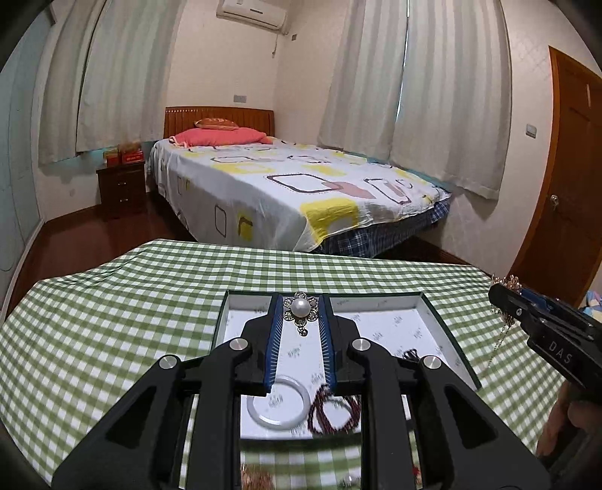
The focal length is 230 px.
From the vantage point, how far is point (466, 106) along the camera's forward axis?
110.8cm

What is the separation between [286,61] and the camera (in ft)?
7.413

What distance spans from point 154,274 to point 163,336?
18.3 cm

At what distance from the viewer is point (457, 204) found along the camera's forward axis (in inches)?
56.89

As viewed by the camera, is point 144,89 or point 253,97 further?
point 253,97

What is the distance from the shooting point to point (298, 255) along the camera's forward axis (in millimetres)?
536

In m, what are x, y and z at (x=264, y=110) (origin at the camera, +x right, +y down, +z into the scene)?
(-0.458, -1.655, 2.533)

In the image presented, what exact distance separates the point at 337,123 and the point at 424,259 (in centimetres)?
143.9

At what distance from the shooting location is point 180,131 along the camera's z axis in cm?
191.8

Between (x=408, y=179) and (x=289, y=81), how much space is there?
2.034 m

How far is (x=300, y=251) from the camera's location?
0.560 meters

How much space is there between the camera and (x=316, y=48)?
6.286ft

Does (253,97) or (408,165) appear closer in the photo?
(408,165)

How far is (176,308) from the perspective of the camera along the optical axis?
12.35 inches

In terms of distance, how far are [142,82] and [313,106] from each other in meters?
1.810

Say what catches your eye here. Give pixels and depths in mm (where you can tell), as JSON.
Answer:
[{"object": "white ring bangle", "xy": [278, 407]}, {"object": "silver pearl flower brooch", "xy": [300, 309], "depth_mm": 123}, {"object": "shallow white box", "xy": [433, 312], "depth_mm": 327}, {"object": "green-and-white gingham cloth", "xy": [112, 321], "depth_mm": 253}]

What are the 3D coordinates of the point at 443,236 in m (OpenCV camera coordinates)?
(1.122, -0.050, 1.594)

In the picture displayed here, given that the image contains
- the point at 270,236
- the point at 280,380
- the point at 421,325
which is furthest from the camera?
the point at 270,236
